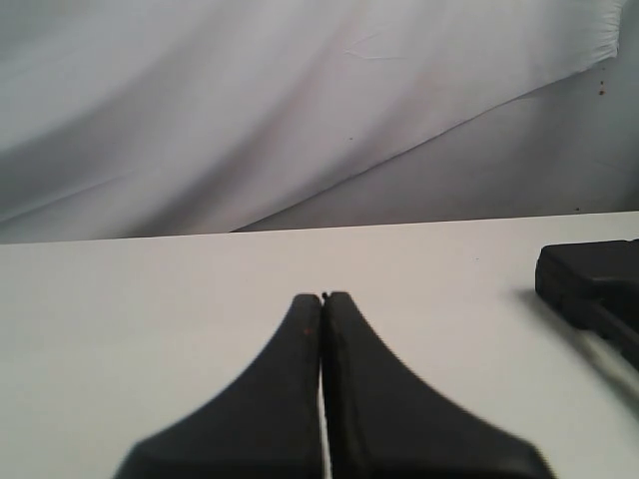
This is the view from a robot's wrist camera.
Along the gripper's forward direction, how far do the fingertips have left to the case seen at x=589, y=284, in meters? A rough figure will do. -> around 0.31 meters
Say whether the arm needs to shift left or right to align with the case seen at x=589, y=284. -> right
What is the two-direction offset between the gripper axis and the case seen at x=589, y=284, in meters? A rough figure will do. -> right: 0.25 meters / down: 0.15 meters
